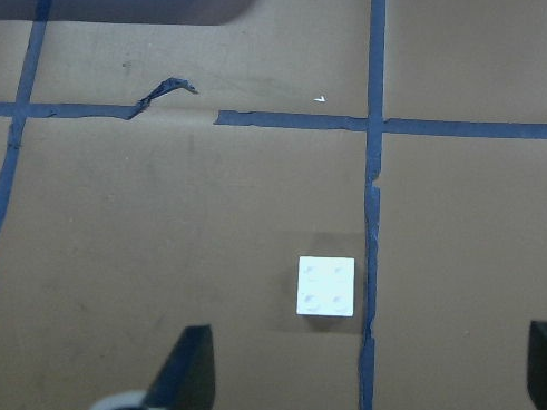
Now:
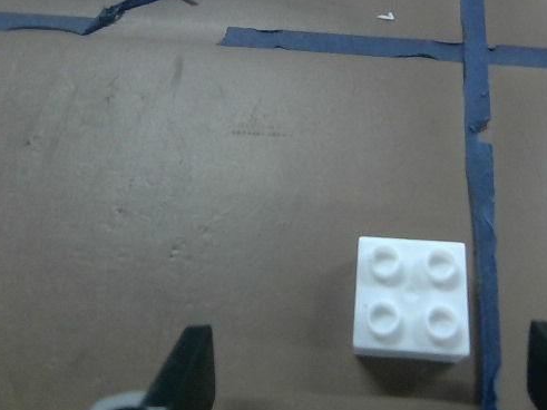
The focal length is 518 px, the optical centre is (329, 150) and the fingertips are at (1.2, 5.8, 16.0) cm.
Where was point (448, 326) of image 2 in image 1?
[342, 303]
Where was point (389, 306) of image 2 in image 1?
[314, 293]
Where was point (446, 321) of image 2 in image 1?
[341, 301]
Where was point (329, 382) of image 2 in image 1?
[286, 326]
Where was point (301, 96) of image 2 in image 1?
[266, 159]
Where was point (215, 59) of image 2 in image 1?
[212, 135]
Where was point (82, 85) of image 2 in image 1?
[132, 156]
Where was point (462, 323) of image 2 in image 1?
[349, 302]
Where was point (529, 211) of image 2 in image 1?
[398, 230]
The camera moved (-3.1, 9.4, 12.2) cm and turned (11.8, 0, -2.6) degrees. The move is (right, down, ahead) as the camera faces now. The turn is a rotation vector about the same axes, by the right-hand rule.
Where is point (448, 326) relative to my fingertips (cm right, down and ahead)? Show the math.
Match in image 1: (342, 303)
Lens distortion: small
Corrected for the turn = (342, 303) rotated by (-11.8, 0, 2.6) degrees = (333, 429)
Disparity in x = 333 - 448 = -115 px
Pixels from centre = 333 - 329 = 4 px
Depth = (focal length · move right - pixels from centre · move ahead) / disparity = (518 · (-3.1) - 4 · 12.2) / (-115) = (-1605.8 - 48.8) / (-115) = -1654.6 / (-115) = 14.4 cm
Right of the camera = (x - centre x) · depth / focal length = (448 - 329) · 14.4 / 518 = 3.3 cm
Down from the camera = (y - centre y) · depth / focal length = (326 - 150) · 14.4 / 518 = 4.9 cm
From the fingertips = (right, down, depth) - fingertips = (3.3, 4.9, 14.4) - (1.2, 5.8, 16.0) = (2.1, -0.9, -1.6) cm
Is that point where the fingertips would close? maybe
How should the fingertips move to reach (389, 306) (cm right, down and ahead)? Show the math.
Match in image 1: (314, 293)
Lens distortion: small
Corrected for the turn = (314, 293) rotated by (-11.8, 0, 2.6) degrees = (303, 416)
Disparity in y = 416 - 306 = 110 px
Pixels from centre = 416 - 150 = 266 px
Depth = (focal length · move down - pixels from centre · move ahead) / disparity = (518 · 9.4 - 266 · 12.2) / 110 = (4869.2 - 3245.2) / 110 = 1624 / 110 = 14.8 cm
Right of the camera = (x - centre x) · depth / focal length = (389 - 329) · 14.8 / 518 = 1.7 cm
Down from the camera = (y - centre y) · depth / focal length = (306 - 150) · 14.8 / 518 = 4.5 cm
From the fingertips = (right, down, depth) - fingertips = (1.7, 4.5, 14.8) - (1.2, 5.8, 16.0) = (0.5, -1.3, -1.2) cm
Is that point where the fingertips would close? maybe
